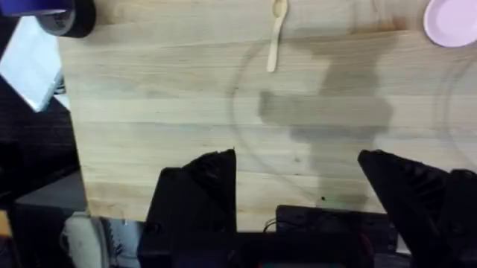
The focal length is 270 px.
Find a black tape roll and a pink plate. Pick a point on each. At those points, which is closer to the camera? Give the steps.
Black tape roll: at (70, 23), depth ≈ 47.9 cm
Pink plate: at (451, 14), depth ≈ 35.6 cm
Compare the depths: 35.6 < 47.9
Closer: pink plate
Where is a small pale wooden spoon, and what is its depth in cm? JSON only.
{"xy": [279, 12], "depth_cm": 41.6}
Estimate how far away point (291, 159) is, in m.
0.47
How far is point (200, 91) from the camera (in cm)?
48.5
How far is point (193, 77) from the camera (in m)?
0.48
